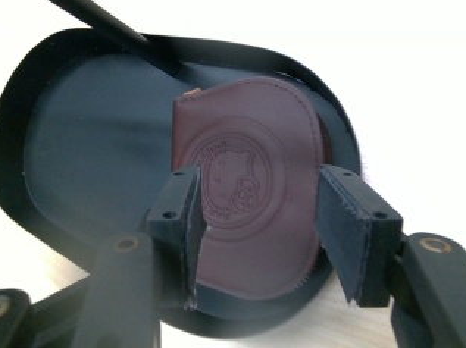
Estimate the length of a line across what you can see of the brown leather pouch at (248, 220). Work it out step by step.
Physical span: about 10.7 cm
Opposite edges: (248, 80), (248, 298)
Span in the image = 298 - 80 = 218 px
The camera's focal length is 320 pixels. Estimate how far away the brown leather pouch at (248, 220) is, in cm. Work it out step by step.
Distance from the camera = focal length * physical span / span in the image = 320 * 10.7 / 218 = 15.7 cm
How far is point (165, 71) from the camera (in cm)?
21.8
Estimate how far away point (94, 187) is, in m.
0.24
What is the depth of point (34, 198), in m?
0.27
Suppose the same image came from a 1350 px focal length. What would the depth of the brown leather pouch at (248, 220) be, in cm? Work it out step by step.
Distance from the camera = focal length * physical span / span in the image = 1350 * 10.7 / 218 = 66.3 cm
